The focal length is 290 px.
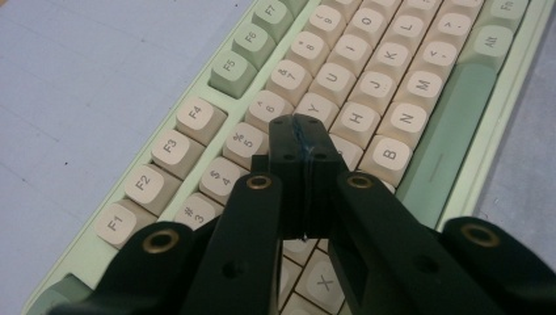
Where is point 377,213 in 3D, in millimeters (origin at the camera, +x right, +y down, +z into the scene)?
(23, 13, 66)

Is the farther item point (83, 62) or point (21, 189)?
point (83, 62)

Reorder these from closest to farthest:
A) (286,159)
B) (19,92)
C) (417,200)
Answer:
(286,159), (417,200), (19,92)

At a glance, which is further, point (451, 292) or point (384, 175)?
point (384, 175)

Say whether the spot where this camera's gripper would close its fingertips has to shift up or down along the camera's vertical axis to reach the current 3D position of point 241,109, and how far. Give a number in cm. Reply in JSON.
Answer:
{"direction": "up", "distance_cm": 1.8}

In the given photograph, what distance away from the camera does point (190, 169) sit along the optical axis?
12.9 cm

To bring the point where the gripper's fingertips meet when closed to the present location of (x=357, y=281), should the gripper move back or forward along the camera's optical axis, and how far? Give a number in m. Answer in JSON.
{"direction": "back", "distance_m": 0.037}

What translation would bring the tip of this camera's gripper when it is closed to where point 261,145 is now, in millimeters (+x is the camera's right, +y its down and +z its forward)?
(-12, -1, 16)

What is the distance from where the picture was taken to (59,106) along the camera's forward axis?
0.195m

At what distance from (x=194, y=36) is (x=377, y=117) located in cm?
14.4

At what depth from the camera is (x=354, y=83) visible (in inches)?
5.40

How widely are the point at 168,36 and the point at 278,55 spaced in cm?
10.6

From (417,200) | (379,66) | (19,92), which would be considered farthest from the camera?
(19,92)

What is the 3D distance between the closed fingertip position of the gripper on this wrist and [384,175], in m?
0.041

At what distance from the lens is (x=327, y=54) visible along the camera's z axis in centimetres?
14.0

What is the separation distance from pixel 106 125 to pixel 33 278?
9.4 cm

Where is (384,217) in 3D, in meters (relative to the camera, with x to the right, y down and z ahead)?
(0.024, 0.014, 0.065)

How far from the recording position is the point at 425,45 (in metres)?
0.137

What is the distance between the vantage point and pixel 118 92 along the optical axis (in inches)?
7.54

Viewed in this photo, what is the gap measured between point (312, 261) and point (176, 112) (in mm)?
92

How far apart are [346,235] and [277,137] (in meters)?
0.039

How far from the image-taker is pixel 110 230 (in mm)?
114

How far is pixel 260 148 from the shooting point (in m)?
0.123

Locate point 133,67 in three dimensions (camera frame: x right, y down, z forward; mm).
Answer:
(-102, -63, 198)

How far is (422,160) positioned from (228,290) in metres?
0.098

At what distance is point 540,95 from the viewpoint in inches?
5.80

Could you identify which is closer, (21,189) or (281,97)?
(281,97)
